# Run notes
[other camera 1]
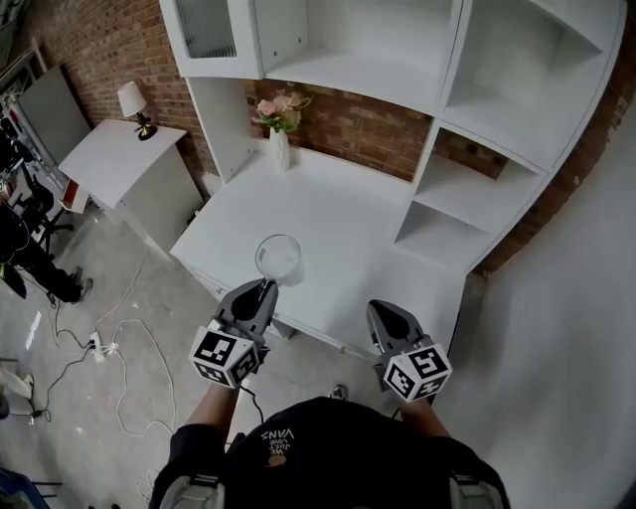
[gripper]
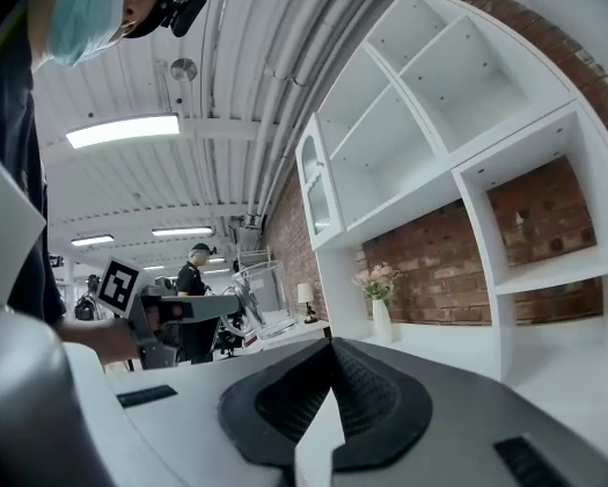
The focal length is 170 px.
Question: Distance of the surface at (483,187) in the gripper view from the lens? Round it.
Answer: 0.3 m.

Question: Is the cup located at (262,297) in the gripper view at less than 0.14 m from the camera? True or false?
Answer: False.

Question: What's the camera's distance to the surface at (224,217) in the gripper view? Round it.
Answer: 4.1 m.

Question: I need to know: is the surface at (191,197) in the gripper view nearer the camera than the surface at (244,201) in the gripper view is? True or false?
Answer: True.

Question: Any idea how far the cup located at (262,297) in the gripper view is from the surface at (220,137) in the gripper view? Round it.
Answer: 2.1 m.

